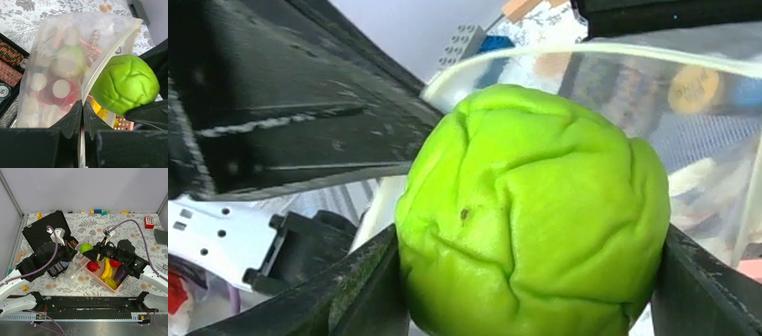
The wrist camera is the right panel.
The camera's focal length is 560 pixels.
Please report the distance between the lens and the lime at column 536, row 225. (Unit: inches) Use a full sentence.
Answer: The range from the camera to the lime at column 536, row 225 is 4.2 inches.
If I'm looking through this camera, how far away is the spot at pixel column 744, row 265? (Unit: inches) Use a full sentence.
Answer: The distance between the camera and the spot at pixel column 744, row 265 comes out to 12.1 inches.
What's the distance from my viewpoint to the spot at pixel column 189, row 306? (Unit: inches) Use a full sentence.
Answer: In camera coordinates, the spot at pixel column 189, row 306 has a depth of 29.8 inches.
